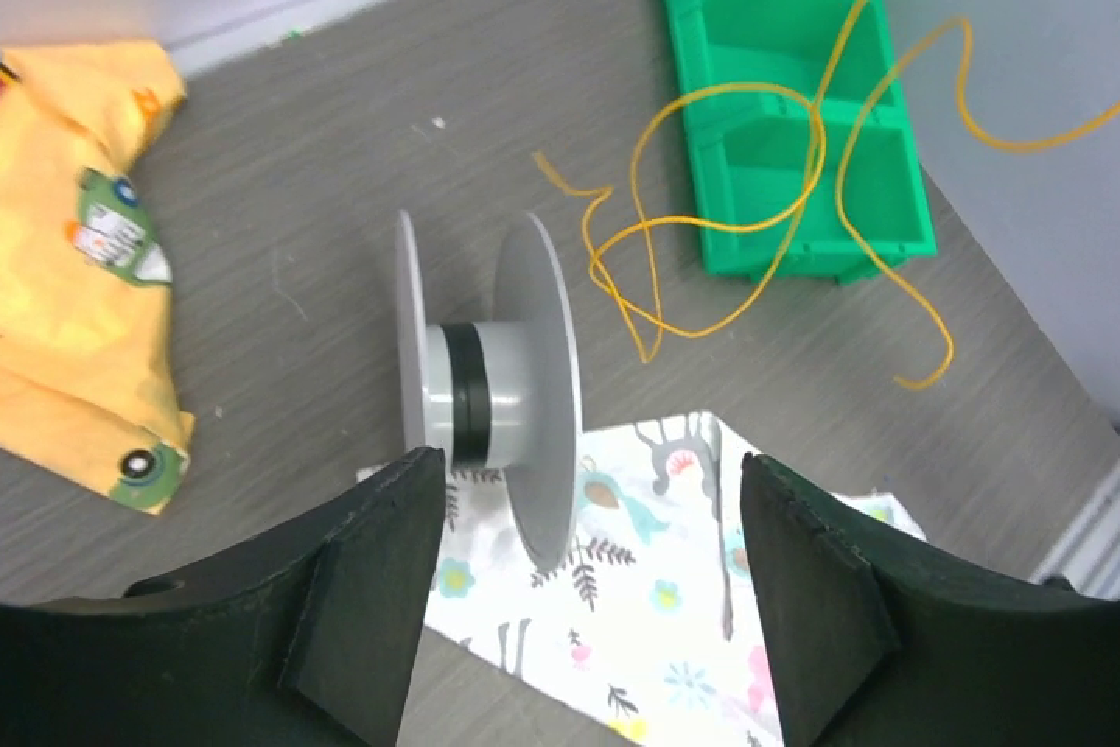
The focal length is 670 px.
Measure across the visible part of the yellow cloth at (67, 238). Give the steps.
True size ~ 26.1 cm
Edges: (67, 47), (67, 476)
Size in pixels = 476 - 47 = 429 px
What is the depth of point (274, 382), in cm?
43.6
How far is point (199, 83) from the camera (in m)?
0.464
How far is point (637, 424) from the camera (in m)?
0.506
